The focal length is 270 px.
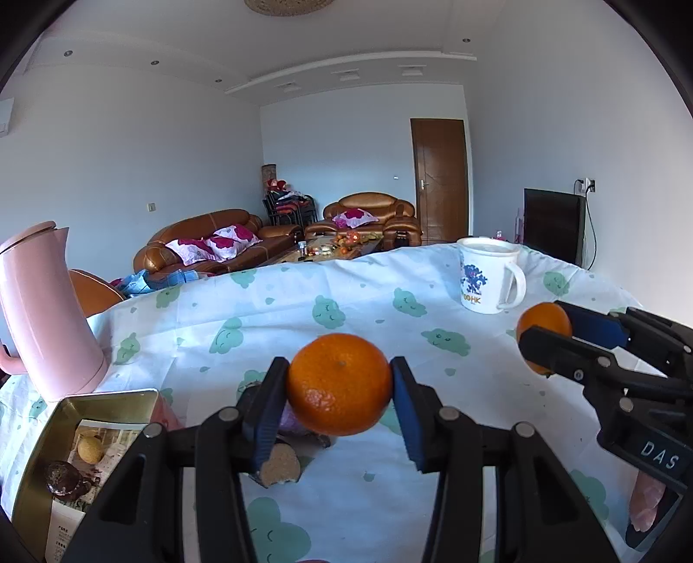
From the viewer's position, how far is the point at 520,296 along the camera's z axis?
0.962 feet

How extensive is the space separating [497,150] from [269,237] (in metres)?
3.170

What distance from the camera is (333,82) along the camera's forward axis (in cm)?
318.7

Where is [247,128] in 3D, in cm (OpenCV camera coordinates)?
(-155.2, -283.3, 362.4)

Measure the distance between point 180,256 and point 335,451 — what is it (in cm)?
247.1

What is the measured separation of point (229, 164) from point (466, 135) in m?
3.755

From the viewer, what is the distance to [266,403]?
8.2 cm

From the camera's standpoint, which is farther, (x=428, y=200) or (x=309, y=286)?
(x=428, y=200)

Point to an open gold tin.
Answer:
[48,451]

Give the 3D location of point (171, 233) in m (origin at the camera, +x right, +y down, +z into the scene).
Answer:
(-1.733, -0.651, 2.286)

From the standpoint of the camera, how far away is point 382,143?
146.27 inches

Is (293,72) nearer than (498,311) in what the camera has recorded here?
No

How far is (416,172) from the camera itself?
3800 millimetres

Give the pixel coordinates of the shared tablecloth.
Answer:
(347, 295)

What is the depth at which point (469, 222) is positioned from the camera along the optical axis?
3.919 m

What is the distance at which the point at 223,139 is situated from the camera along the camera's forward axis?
123.84 inches

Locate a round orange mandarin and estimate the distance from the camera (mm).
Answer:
[339,383], 97 mm

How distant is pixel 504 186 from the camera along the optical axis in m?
2.496

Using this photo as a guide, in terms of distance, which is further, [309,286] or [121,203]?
[121,203]

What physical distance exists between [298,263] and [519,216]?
2.193 meters
